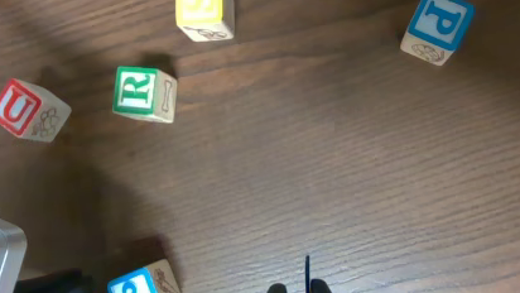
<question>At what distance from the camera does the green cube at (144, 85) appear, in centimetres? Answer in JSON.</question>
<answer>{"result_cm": 25.6}</answer>
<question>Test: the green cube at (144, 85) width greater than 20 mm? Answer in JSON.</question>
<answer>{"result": true}</answer>
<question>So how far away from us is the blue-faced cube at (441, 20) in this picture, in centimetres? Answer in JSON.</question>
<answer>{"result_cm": 23.4}</answer>
